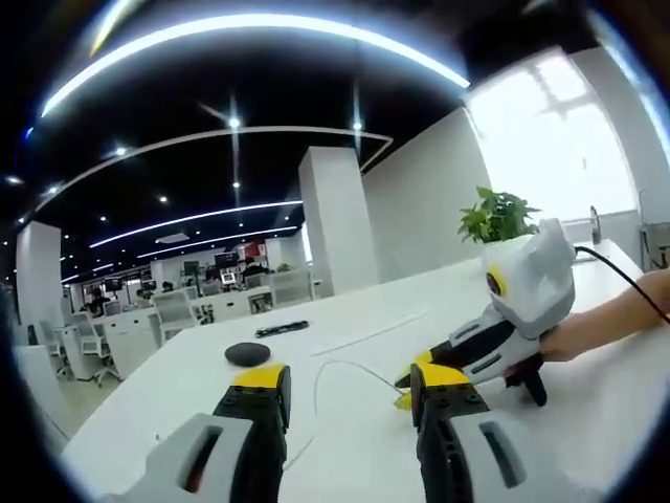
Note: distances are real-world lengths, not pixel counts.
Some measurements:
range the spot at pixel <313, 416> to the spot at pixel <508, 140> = 2.4 metres
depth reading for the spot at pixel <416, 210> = 2.7 metres
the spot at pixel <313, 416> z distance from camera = 0.2 metres
